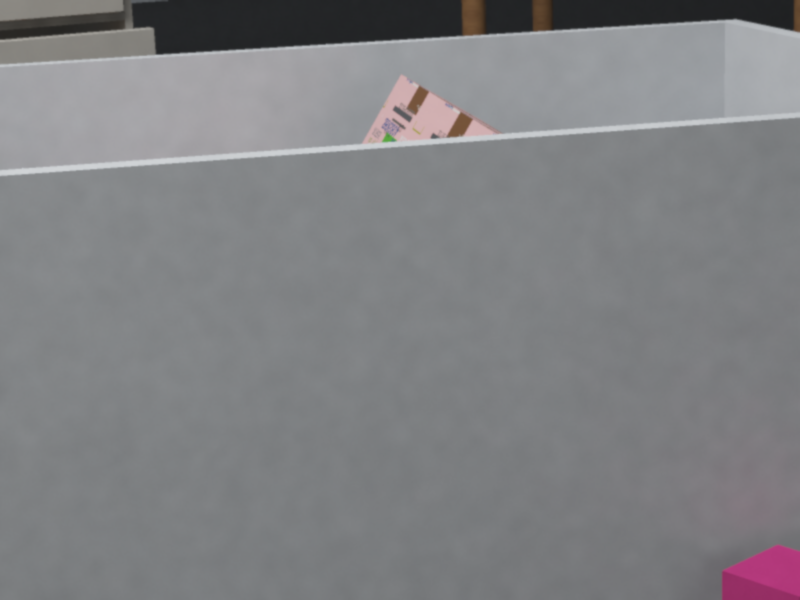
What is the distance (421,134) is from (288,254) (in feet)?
0.819

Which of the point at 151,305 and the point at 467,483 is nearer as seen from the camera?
the point at 151,305

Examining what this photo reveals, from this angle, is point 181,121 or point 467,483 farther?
point 181,121

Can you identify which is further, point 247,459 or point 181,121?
point 181,121

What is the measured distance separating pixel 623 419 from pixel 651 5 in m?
3.124

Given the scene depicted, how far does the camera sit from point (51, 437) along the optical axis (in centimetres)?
67.8

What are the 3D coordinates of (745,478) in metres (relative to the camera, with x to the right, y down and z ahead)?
(0.147, 0.076, 0.744)

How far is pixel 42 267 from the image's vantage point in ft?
2.171

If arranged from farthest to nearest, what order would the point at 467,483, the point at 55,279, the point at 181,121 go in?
1. the point at 181,121
2. the point at 467,483
3. the point at 55,279

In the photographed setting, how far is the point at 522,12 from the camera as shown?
12.148ft

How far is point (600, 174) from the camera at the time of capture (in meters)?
0.698

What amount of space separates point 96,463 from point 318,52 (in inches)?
17.04

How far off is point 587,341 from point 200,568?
182 mm

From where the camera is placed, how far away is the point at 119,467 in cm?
68.6

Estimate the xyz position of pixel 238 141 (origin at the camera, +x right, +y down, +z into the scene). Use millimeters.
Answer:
(-98, -96, 1056)

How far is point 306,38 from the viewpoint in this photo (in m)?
3.346

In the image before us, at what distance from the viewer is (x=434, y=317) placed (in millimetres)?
698

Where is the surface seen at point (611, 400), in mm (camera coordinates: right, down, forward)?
(88, 42, 722)

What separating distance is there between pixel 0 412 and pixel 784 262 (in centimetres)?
32.4

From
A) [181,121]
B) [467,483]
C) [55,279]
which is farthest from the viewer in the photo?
[181,121]

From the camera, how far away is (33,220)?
65.7cm

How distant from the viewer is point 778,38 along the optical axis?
1.023 metres

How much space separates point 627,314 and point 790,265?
0.073 m
